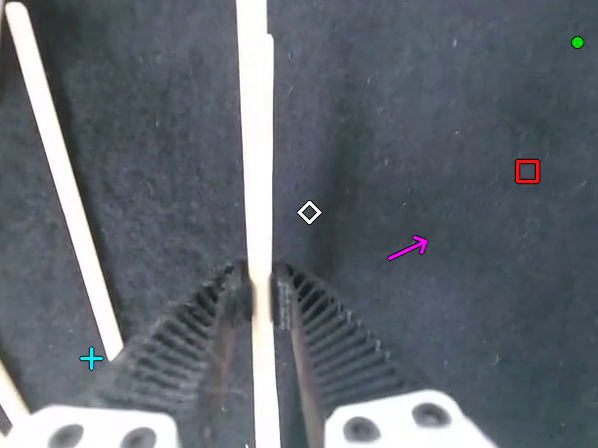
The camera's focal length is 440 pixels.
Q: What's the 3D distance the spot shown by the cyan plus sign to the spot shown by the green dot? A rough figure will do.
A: about 20 centimeters
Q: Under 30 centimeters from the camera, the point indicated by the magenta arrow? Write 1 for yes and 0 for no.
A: 1
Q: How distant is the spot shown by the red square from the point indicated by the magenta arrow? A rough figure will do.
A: about 4 centimeters
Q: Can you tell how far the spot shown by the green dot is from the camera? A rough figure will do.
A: about 15 centimeters
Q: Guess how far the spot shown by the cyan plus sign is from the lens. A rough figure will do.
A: about 16 centimeters
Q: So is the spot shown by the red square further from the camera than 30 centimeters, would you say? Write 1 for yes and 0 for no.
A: 0
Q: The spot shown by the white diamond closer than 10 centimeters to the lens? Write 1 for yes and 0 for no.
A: 0
